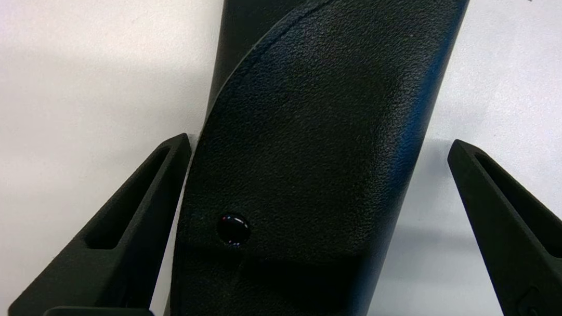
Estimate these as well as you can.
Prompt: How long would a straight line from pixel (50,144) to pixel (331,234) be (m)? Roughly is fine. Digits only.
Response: 0.14

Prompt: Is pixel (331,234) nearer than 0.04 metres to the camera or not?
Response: no

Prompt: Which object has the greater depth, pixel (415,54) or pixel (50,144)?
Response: pixel (50,144)

